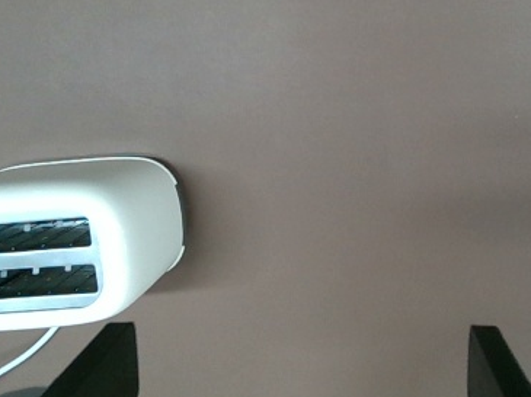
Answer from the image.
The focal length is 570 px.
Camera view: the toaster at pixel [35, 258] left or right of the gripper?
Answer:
left
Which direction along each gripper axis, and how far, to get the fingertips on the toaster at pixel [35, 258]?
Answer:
26.2 cm to the left, 6.8 cm down, 33.5 cm forward
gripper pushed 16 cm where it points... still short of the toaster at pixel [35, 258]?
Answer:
yes
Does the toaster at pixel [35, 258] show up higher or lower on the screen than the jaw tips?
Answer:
higher
